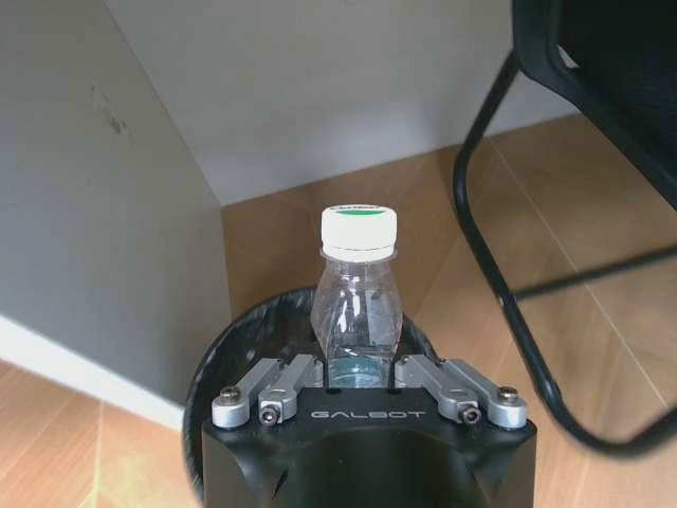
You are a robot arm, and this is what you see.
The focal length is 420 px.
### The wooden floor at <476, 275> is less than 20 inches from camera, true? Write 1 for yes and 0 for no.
0

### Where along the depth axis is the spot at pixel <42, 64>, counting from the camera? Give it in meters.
Roughly 0.344 meters from the viewpoint.

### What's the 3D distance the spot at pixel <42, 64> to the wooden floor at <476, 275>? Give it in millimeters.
~637 millimeters

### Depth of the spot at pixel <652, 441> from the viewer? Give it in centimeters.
Estimated at 40.6 centimeters.

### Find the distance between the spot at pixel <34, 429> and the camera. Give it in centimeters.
Looks like 62.3 centimeters.

